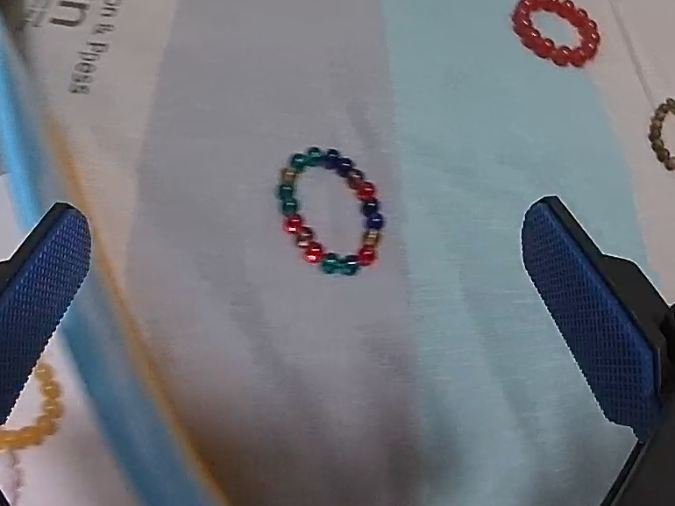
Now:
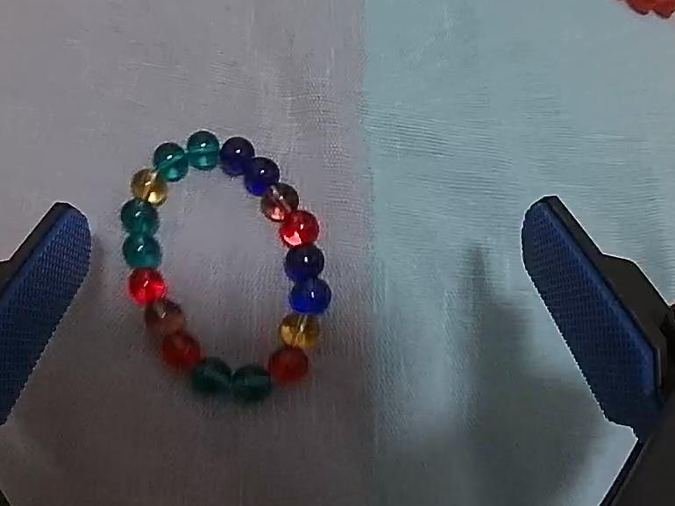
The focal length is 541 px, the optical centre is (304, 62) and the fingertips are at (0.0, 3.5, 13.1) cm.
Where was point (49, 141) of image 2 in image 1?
[228, 158]
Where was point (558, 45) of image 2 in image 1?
[505, 90]
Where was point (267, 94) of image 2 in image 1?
[342, 126]
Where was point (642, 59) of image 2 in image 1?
[562, 96]
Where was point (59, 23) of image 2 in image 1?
[216, 91]
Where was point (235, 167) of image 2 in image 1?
[332, 164]
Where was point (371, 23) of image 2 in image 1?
[396, 83]
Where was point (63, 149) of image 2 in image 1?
[237, 163]
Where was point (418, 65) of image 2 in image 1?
[426, 106]
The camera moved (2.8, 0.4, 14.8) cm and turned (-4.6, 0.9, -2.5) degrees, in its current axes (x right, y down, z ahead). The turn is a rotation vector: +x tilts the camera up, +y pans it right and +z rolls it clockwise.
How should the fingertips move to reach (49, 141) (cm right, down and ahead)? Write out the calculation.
Same point in image 1: (228, 158)
Lens distortion: too large to triangulate
Estimated depth ≈ 15.0 cm
Right of the camera ≈ -7.7 cm
Down from the camera ≈ 2.4 cm
From the fingertips = (right, down, depth) − fingertips = (-7.7, 2.4, 15.0) − (0.0, 3.5, 13.1) = (-7.7, -1.1, 1.9) cm
Between the fingers? no
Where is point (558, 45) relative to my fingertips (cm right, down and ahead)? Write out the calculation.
Same point in image 1: (505, 90)
Lens distortion: too large to triangulate
Estimated depth ≈ 18.8 cm
Right of the camera ≈ 9.6 cm
Down from the camera ≈ -0.6 cm
From the fingertips = (right, down, depth) − fingertips = (9.6, -0.6, 18.8) − (0.0, 3.5, 13.1) = (9.6, -4.1, 5.7) cm
Between the fingers? no
